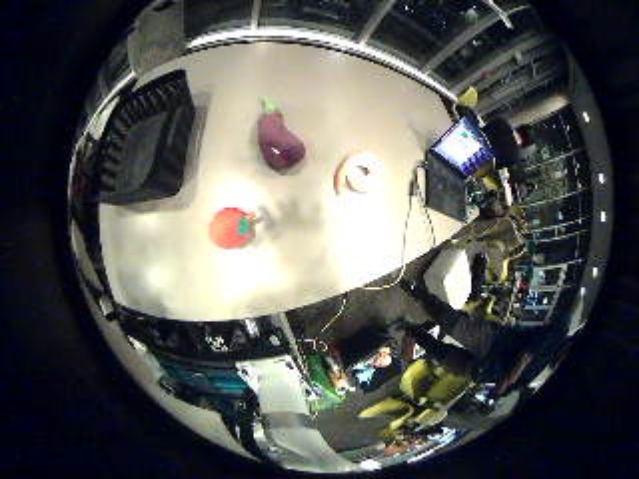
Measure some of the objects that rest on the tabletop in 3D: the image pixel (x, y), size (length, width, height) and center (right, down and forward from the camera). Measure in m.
red tomato: [232, 228], [0.085, 0.078, 0.062], [-0.175, -0.016, 0.288] m
purple eggplant: [280, 148], [0.223, 0.082, 0.080], [-0.121, -0.243, 0.277] m
tape roll: [358, 172], [0.124, 0.114, 0.039], [0.104, -0.176, 0.362] m

